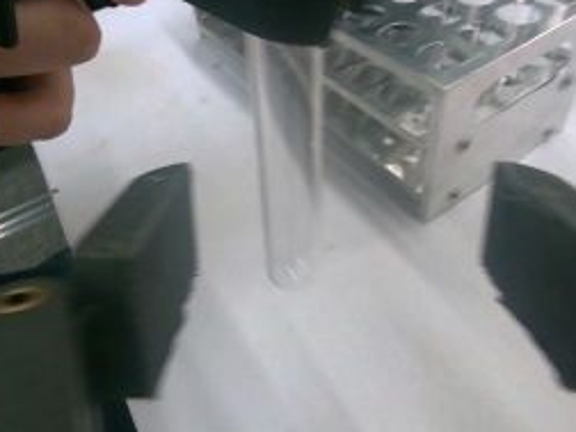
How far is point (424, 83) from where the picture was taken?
187mm

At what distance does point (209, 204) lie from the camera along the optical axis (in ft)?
0.856

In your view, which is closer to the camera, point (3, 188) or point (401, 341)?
point (401, 341)

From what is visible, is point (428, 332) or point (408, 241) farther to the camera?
point (408, 241)

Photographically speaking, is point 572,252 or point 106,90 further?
point 106,90

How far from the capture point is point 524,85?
218 millimetres

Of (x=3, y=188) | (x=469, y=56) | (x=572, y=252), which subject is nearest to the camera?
(x=572, y=252)

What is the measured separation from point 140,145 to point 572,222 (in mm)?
265

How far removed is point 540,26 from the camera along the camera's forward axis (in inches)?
7.89

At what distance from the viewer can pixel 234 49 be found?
0.332 m

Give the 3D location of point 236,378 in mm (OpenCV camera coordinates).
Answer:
(-20, 63, 196)

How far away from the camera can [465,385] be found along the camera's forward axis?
0.181 metres

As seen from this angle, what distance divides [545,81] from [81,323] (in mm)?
225

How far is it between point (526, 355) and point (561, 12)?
144 mm

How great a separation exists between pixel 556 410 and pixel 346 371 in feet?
0.245

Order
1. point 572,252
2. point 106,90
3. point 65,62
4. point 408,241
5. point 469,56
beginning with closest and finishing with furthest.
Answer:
point 572,252, point 65,62, point 469,56, point 408,241, point 106,90

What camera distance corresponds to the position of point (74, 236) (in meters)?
0.260

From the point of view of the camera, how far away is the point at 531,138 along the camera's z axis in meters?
0.244

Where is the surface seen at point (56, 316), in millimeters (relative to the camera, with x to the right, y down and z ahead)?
(-31, 13, 67)

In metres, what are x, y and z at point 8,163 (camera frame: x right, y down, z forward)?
(-0.797, -0.151, 1.438)

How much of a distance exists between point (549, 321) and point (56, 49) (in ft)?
0.457

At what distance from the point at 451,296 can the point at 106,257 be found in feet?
0.548

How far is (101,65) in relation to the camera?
1.213 feet
